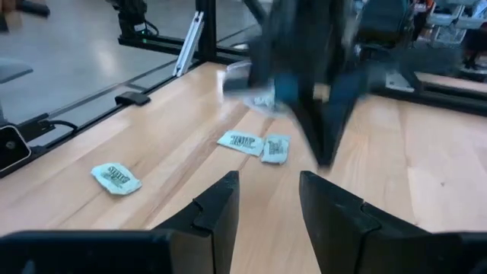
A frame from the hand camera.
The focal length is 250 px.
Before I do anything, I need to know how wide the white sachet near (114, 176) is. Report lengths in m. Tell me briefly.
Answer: The width across the white sachet near (114, 176) works out to 0.031 metres.
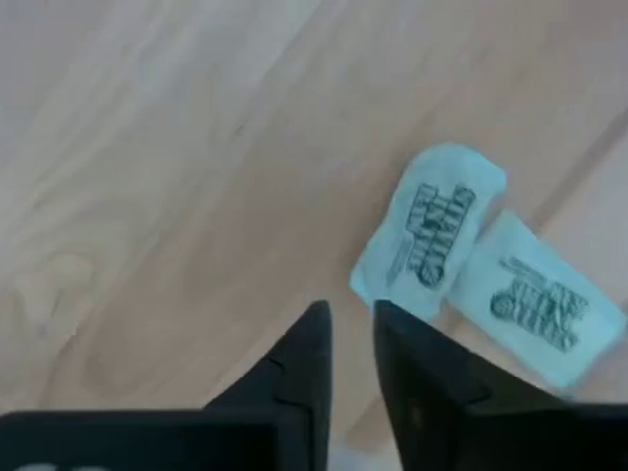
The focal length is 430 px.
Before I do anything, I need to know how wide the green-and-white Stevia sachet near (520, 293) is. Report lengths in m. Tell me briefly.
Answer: The width across the green-and-white Stevia sachet near (520, 293) works out to 0.034 metres.
